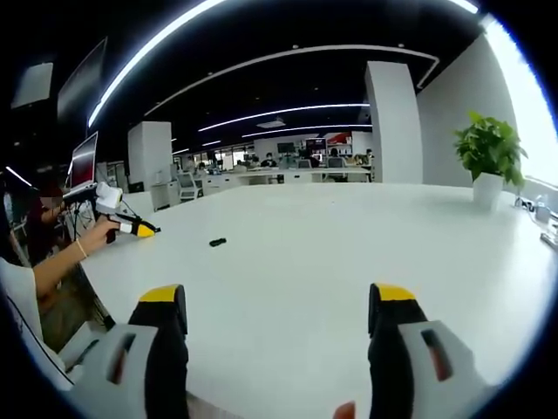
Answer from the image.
Guess how far the point at [269, 58] is from the lens. I need it in m. Just the number.
Answer:
2.27
Guess how far the point at [179, 181] is from the lens. I need it in m. Just the number.
Answer:
3.14
Guess how far the point at [166, 143] is from the lens. I need it in m. Just the number.
Answer:
4.20
Guess how far the point at [250, 197] is from the lens. I need it in m. Just the number.
Answer:
0.79
Guess how far the point at [154, 155] is from the lens. I need it in m. Just the number.
Answer:
3.94
Guess how far the point at [168, 147] is from the lens. I need it in m. Just the number.
Answer:
4.29
From the camera's point of view, is the point at [262, 323] more than 0.1 meters away?
Answer:
Yes.
dist the point at [166, 143] to the point at [179, 181] in m? Just the number.
Answer:
2.06
